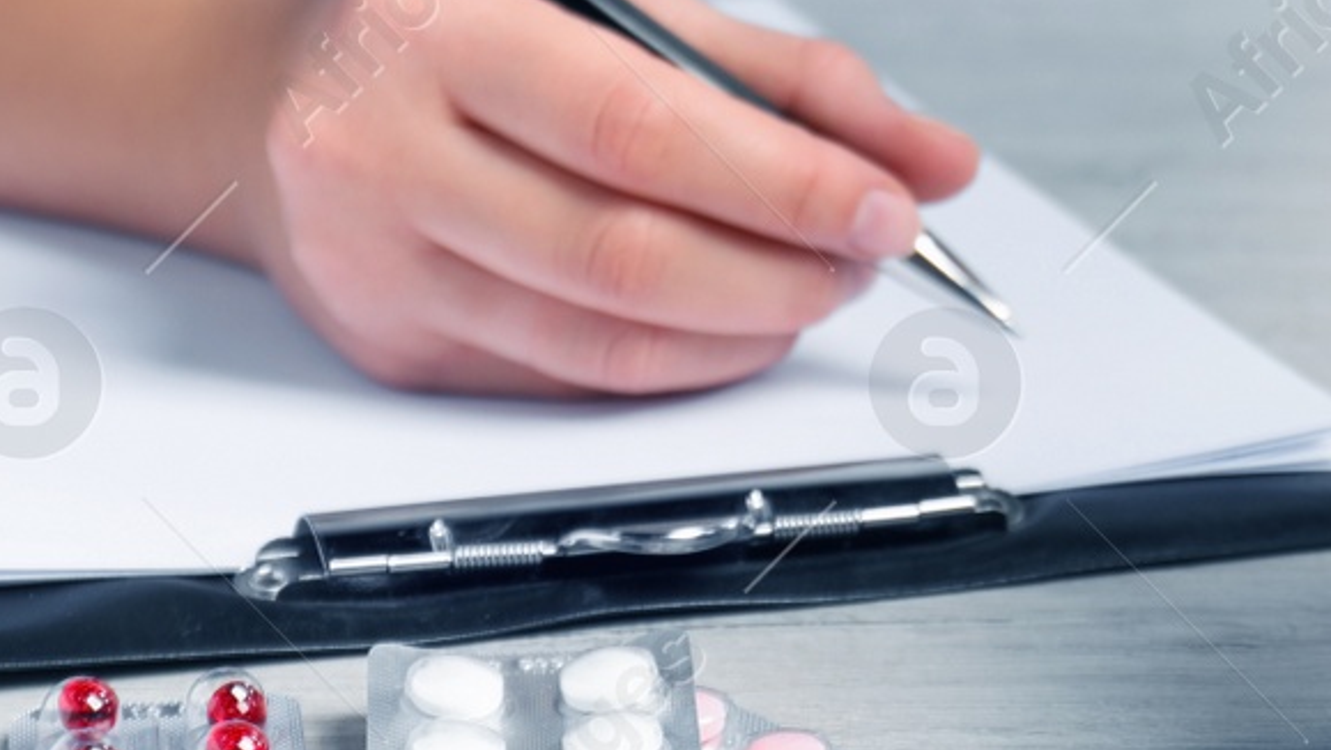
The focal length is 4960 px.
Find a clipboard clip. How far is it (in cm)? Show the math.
Location: (626, 521)
Opposite edges: (235, 580), (1008, 491)
Span in pixels = √((1008 − 235)² + (580 − 491)²) = 778 px
Physical span ≈ 10.9 cm
Distance from the camera = focal length × physical span / span in pixels = 4960 × 10.9 / 778 = 69.5 cm
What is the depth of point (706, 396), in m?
0.75
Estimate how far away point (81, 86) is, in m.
0.82
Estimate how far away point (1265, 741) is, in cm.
64.9
